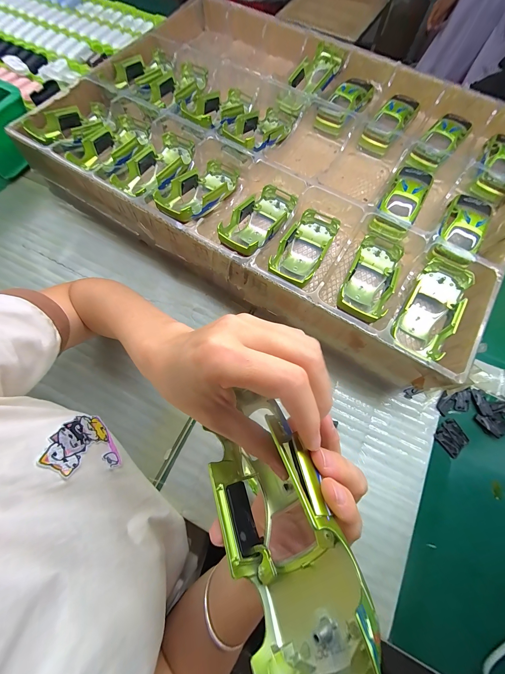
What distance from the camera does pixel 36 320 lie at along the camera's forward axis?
21.5 centimetres

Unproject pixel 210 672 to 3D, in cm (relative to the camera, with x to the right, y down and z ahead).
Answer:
(-3.8, 30.5, 21.7)

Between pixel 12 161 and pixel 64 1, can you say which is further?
pixel 64 1

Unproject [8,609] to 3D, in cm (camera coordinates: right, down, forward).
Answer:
(-12.5, 13.9, 12.2)

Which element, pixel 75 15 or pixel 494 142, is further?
pixel 75 15

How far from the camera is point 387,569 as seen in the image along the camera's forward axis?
0.843 ft

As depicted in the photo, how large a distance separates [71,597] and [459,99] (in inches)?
28.82

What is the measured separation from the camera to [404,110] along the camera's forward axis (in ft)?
1.205

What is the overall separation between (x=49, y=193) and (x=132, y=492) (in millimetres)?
499

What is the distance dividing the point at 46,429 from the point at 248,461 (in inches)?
6.54

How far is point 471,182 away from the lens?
34.6cm

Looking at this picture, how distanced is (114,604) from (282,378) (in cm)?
20.7

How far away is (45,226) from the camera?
392 millimetres

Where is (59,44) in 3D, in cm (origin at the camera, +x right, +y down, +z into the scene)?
(-42.4, -64.2, 52.4)

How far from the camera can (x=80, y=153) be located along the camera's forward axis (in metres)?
0.355

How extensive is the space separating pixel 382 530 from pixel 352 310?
24.7 centimetres

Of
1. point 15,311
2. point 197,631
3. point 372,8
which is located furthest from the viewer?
point 372,8

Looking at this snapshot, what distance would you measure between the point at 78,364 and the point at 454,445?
19.60 inches

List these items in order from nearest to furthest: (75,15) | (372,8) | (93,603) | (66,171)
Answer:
(93,603)
(66,171)
(75,15)
(372,8)

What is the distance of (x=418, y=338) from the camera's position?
27.9 cm

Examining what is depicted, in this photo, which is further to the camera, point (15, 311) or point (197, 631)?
point (197, 631)

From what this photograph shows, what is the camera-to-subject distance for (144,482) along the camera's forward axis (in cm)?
24.7

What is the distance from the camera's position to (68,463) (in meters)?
0.188
